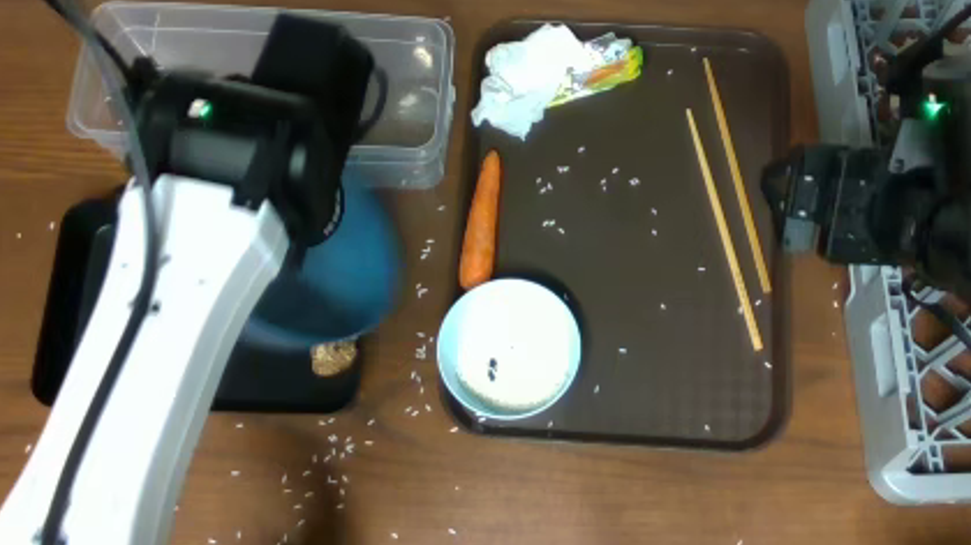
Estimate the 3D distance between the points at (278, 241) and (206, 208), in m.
0.040
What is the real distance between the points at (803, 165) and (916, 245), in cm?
8.1
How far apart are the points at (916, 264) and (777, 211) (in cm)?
10.8
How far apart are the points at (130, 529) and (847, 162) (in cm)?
40.9
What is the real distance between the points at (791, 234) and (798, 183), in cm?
3.3
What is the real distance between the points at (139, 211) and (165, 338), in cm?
6.0
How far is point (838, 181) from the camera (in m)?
0.596
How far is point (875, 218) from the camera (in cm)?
59.9
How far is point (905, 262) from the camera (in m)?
0.584
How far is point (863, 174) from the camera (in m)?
0.597
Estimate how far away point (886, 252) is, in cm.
60.1
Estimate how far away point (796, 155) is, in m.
0.615
